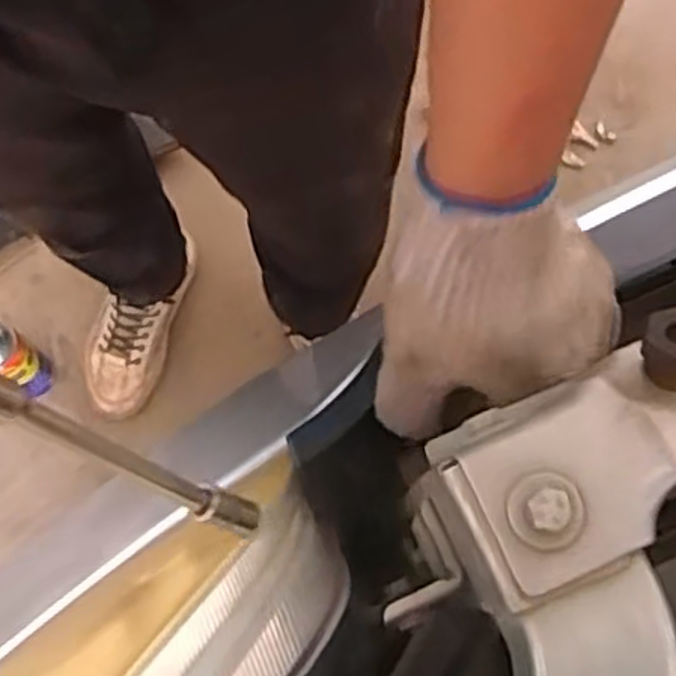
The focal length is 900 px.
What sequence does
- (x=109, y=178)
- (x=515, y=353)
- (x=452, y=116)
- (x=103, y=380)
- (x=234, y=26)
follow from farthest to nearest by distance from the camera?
(x=103, y=380) > (x=109, y=178) > (x=234, y=26) > (x=515, y=353) > (x=452, y=116)

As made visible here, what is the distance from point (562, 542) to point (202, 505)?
0.116 m

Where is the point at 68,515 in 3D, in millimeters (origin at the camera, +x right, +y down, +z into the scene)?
(-341, 222, 1148)

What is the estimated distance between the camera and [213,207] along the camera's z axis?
125.0 cm

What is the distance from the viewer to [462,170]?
12.48 inches

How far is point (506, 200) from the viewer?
317mm

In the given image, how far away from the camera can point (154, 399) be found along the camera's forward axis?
122.3 cm

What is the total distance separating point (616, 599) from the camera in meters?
0.290

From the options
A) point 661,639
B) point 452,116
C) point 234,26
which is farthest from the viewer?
point 234,26

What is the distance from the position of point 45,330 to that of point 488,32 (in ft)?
3.410

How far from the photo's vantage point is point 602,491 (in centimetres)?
29.3

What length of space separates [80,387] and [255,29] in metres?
0.825

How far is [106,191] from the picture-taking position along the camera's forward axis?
847 mm

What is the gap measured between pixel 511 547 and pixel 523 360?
88 millimetres

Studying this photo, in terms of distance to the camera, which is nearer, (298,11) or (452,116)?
(452,116)

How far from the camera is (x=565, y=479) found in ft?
0.959

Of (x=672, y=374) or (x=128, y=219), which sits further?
(x=128, y=219)

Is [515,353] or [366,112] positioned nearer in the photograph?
[515,353]

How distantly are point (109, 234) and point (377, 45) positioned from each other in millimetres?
439

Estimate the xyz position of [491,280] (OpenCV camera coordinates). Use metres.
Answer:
(0.058, -0.022, 0.338)

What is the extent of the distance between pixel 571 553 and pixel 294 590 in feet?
0.307

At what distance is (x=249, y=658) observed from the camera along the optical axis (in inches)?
11.52

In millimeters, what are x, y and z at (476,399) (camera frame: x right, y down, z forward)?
(59, 26, 388)
